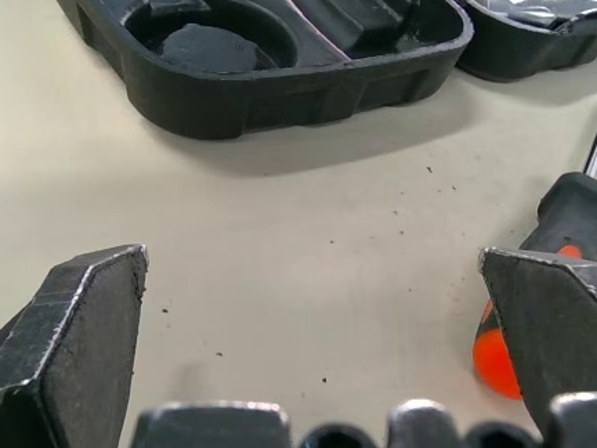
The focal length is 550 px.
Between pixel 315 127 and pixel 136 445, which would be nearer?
pixel 136 445

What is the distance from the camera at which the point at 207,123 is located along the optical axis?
172 millimetres

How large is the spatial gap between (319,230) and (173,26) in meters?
0.094

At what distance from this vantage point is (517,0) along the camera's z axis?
246 millimetres

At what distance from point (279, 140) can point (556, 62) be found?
14.3cm

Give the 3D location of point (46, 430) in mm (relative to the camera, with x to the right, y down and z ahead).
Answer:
(-28, 23, 59)

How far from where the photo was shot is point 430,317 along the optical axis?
151mm

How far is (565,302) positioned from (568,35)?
19.2 centimetres

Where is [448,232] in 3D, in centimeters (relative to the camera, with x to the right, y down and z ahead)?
(4.8, 0.3, 17.8)

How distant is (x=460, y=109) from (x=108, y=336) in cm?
18.9

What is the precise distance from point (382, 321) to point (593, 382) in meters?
0.077

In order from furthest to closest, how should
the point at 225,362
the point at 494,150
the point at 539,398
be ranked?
the point at 494,150 → the point at 225,362 → the point at 539,398

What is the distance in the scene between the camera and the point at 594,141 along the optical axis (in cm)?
22.8

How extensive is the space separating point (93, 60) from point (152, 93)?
1.89 inches

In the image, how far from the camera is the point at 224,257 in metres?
0.149

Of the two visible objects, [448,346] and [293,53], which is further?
[293,53]

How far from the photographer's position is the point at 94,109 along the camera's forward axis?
7.08 inches

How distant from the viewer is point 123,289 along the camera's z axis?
88 millimetres

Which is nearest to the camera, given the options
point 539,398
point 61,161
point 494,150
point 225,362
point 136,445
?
point 136,445

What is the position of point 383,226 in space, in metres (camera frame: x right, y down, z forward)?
(0.027, 0.001, 0.173)

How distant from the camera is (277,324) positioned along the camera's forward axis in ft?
0.449

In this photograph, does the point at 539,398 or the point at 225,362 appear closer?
the point at 539,398

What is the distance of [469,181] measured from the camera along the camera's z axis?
19.9 centimetres
